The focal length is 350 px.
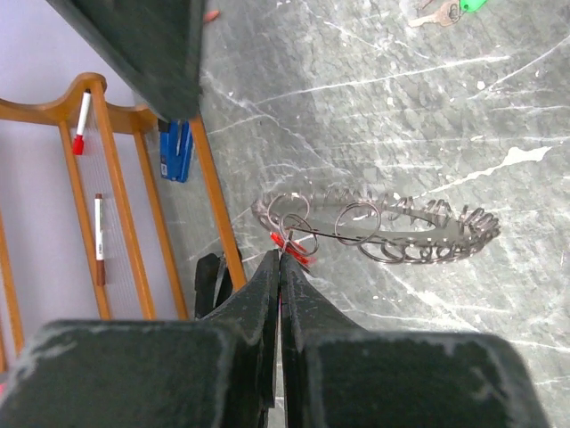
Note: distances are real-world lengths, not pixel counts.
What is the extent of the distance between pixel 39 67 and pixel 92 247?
0.355m

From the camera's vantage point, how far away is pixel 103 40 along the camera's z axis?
0.100 meters

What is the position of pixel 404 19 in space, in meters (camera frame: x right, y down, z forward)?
(0.136, -0.224, 0.392)

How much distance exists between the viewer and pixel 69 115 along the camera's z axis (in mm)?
568

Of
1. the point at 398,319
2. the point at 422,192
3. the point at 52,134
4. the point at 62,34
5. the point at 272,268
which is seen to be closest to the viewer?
the point at 272,268

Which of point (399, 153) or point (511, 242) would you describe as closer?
point (511, 242)

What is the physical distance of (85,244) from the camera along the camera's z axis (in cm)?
55.9

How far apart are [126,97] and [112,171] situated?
1.083ft

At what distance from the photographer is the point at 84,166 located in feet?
1.842

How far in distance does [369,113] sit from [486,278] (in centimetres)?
22.8

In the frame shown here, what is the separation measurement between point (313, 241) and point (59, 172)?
441 mm

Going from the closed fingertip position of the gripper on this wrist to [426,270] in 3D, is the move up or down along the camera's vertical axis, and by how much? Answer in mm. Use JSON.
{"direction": "down", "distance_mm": 43}

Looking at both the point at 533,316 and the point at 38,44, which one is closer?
the point at 533,316

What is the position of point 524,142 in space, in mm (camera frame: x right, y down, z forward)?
(232, -72, 335)

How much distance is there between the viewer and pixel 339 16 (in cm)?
44.0

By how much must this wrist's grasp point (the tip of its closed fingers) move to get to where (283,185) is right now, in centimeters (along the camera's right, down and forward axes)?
(-0.2, -6.5, 36.3)

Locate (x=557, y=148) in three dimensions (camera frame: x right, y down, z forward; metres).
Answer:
(0.253, -0.063, 0.320)

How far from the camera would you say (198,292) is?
0.557 metres

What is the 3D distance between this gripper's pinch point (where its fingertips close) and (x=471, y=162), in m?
0.299

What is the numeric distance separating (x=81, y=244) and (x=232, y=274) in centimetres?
25.8

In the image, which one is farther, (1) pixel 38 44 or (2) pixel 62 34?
(2) pixel 62 34

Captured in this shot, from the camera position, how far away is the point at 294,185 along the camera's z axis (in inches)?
19.73

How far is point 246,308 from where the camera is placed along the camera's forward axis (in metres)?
0.086

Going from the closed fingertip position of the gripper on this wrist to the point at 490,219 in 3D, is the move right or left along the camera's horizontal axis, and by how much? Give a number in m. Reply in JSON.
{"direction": "right", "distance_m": 0.210}

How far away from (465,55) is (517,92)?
6.5cm

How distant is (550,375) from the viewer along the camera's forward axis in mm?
336

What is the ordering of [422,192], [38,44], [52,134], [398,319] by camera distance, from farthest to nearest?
[38,44], [52,134], [398,319], [422,192]
